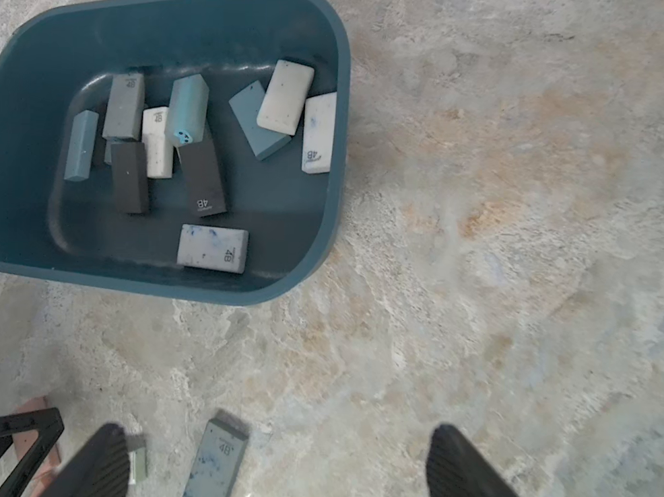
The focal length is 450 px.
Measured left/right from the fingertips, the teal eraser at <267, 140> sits 0.4 inches to the left.
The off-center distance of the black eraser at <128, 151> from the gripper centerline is 4.1 inches to the left.
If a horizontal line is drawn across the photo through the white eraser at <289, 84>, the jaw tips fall below it.
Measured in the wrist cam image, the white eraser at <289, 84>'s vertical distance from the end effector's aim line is 0.7 inches up.
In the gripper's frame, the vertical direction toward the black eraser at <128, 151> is down.
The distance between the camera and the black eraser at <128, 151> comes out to 12.0 inches.
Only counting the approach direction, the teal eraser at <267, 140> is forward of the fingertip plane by 8.2 inches.
